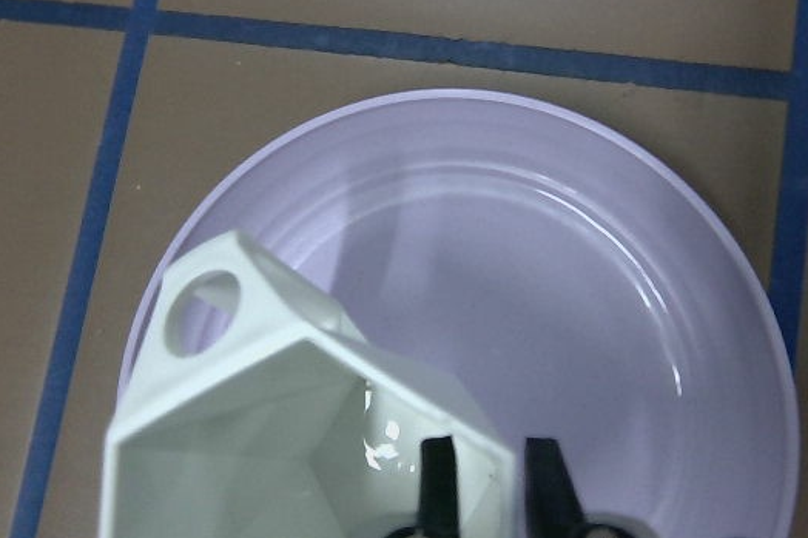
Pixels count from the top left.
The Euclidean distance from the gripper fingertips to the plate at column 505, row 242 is 83 mm.
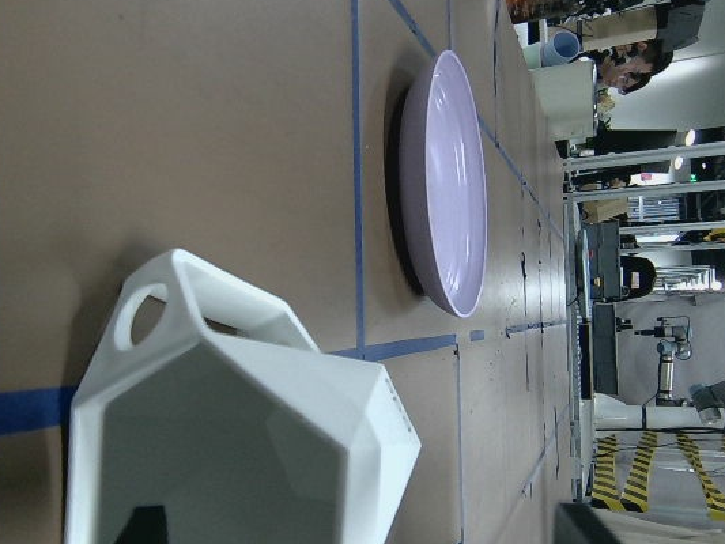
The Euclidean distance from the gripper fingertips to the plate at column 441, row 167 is 397 mm.
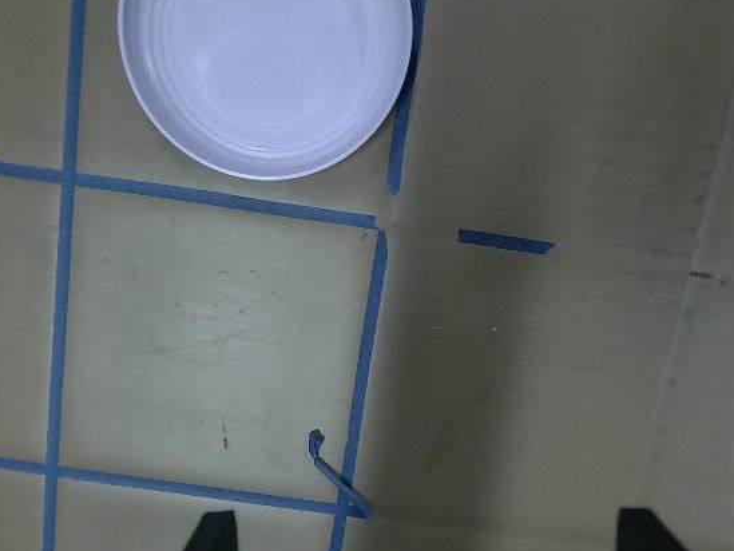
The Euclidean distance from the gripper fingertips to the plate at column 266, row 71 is 367 mm.
